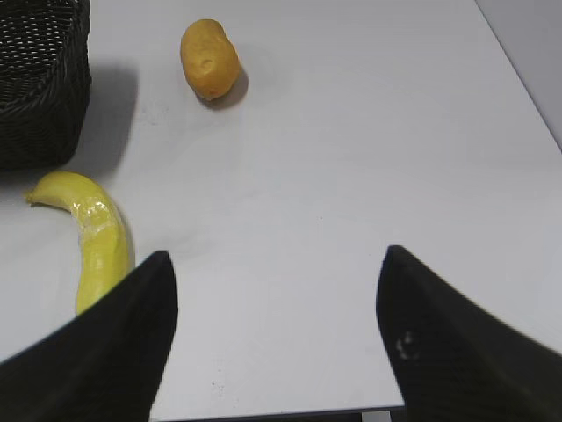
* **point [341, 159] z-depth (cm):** 44.2
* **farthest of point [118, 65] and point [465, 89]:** point [118, 65]
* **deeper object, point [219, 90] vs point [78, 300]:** point [219, 90]
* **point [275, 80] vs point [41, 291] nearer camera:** point [41, 291]
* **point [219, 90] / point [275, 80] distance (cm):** 8.0
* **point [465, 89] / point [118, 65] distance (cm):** 43.2
